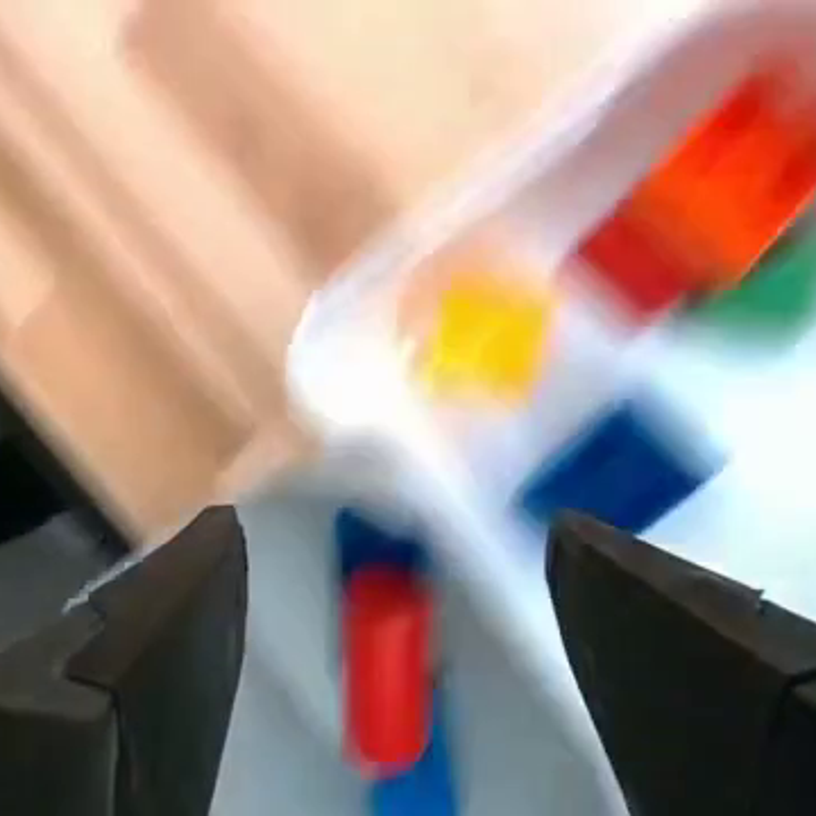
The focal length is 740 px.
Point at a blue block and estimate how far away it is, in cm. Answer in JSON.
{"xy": [624, 474], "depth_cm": 21.8}
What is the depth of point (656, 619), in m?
0.078
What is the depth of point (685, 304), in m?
0.203
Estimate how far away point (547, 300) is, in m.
0.226
